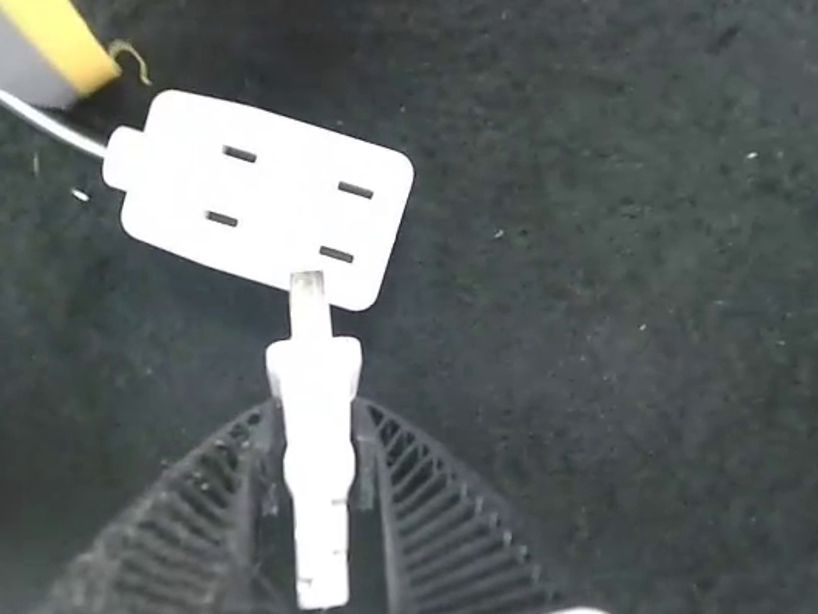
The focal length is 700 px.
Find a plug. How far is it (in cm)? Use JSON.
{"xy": [313, 379], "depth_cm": 12.1}
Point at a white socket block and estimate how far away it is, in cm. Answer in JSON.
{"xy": [265, 203], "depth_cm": 12.8}
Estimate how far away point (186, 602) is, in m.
0.083
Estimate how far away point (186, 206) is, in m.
0.128
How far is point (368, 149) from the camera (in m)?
0.127
